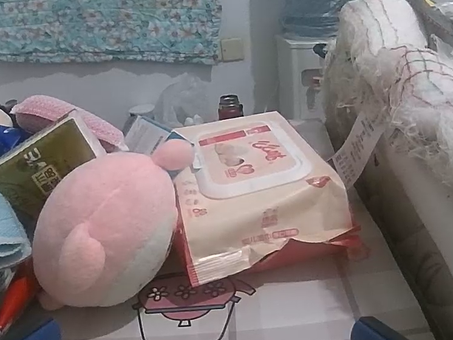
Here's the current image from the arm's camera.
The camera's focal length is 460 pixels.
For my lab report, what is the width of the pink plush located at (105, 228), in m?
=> 0.083 m
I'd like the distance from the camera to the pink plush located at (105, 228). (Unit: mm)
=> 256 mm
